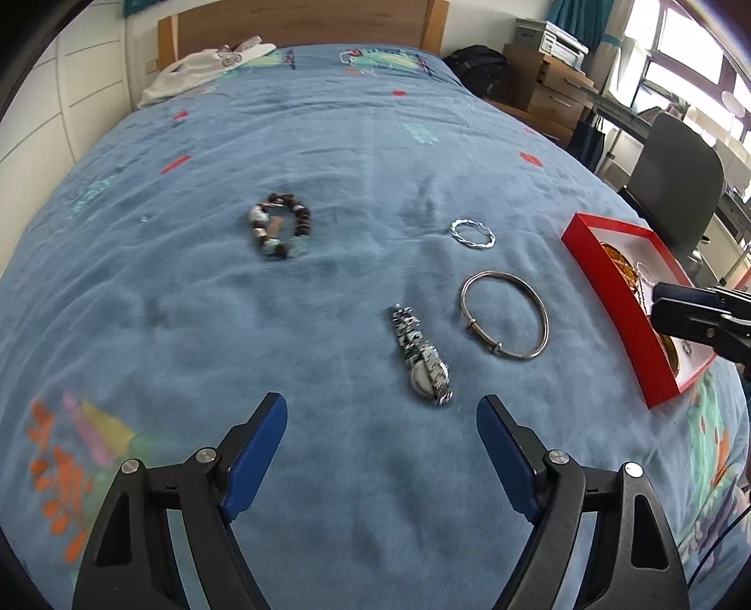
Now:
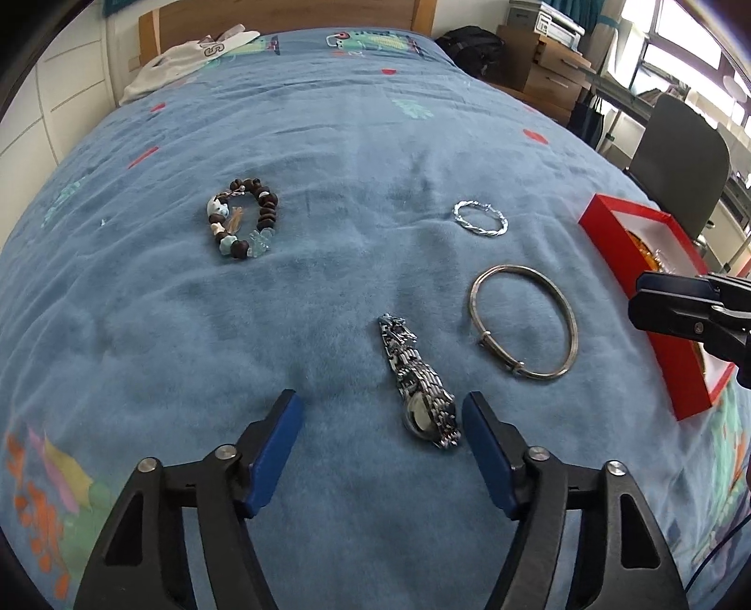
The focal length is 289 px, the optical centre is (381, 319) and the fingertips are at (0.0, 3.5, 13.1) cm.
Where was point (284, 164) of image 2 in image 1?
[312, 182]
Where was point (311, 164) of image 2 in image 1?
[336, 184]
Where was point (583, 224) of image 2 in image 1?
[564, 239]
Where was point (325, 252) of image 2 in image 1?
[350, 256]
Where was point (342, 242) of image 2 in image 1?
[363, 249]
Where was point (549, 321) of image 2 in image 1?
[525, 315]
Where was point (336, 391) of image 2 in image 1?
[358, 357]
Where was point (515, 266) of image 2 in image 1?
[499, 272]
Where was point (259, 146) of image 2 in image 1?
[288, 163]
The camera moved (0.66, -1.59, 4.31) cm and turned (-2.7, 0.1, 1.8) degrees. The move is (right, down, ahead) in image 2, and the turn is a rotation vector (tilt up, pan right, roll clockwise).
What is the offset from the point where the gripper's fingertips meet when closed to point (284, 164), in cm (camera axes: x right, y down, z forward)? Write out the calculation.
In image 1: (312, 182)
Lens distortion: too large to triangulate
Depth: about 19.2 cm
Right of the camera: about -7.5 cm
Down from the camera: about -12.0 cm
Offset = (right, down, depth) - fingertips = (-7.5, -12.0, 19.2) - (0.0, 3.5, 13.1) = (-7.5, -15.5, 6.1) cm
If I closed now, would that point be between the fingertips? no
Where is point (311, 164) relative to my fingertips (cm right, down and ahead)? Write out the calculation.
In image 1: (336, 184)
Lens distortion: too large to triangulate
Depth: about 19.4 cm
Right of the camera: about -5.3 cm
Down from the camera: about -11.8 cm
Offset = (right, down, depth) - fingertips = (-5.3, -11.8, 19.4) - (0.0, 3.5, 13.1) = (-5.3, -15.3, 6.3) cm
If I closed now, would that point be between the fingertips? no
